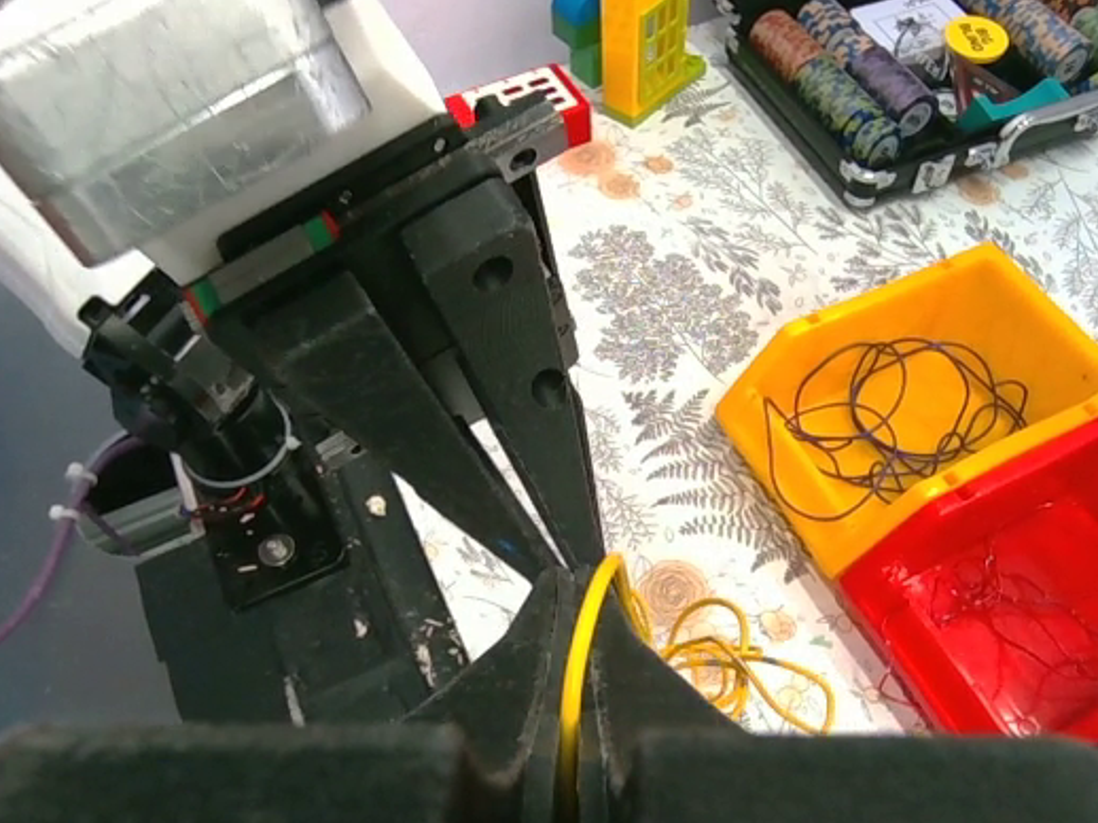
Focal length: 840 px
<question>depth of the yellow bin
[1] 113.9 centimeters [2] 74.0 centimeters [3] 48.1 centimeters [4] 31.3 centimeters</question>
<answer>[3]</answer>
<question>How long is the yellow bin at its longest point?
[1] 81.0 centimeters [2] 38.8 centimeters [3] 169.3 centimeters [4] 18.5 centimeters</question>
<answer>[4]</answer>
